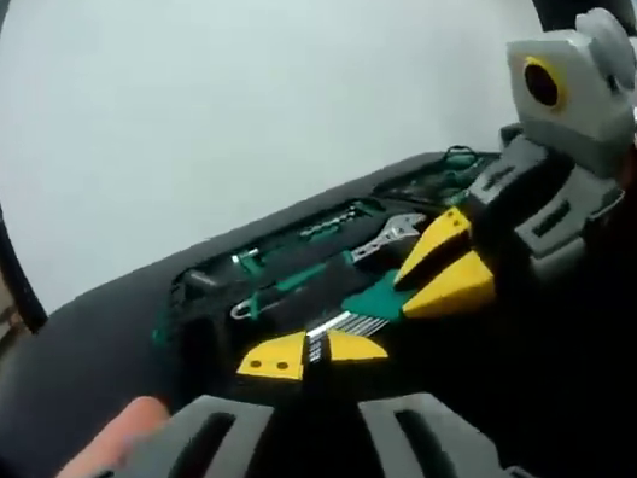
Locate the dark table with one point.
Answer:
(91,340)

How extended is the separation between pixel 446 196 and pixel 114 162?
593 millimetres

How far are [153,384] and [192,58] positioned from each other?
57.0cm

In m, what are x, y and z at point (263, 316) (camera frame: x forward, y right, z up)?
(0.168, -0.037, -0.054)

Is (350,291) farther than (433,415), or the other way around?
(350,291)

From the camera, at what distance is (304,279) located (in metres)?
0.200

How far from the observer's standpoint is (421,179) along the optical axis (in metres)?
0.383

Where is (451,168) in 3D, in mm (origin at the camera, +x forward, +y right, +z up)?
(397, 239, 121)

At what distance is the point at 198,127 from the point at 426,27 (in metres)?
0.870

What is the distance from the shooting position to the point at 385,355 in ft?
0.273

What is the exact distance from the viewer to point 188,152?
45.1 centimetres

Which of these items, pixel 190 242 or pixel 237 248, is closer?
pixel 237 248

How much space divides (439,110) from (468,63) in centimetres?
38.9

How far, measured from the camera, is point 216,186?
1.632 feet

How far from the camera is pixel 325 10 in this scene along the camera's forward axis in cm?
47.5

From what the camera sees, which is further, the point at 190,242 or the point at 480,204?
the point at 190,242

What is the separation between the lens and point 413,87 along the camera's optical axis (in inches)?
26.29

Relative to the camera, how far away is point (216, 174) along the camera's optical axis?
1.610 ft
